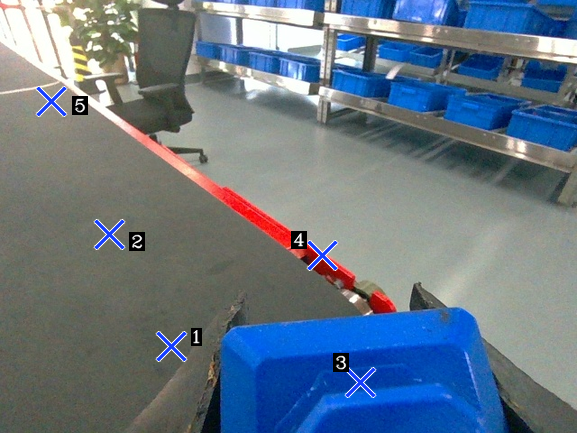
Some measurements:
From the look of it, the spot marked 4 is 54.1 cm from the camera.
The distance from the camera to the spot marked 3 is 6.0 cm.
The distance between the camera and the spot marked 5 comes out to 109.3 cm.
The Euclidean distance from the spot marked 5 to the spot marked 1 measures 105.0 cm.
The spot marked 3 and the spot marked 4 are 48.2 cm apart.
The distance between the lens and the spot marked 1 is 39.6 cm.
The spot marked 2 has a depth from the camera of 56.3 cm.
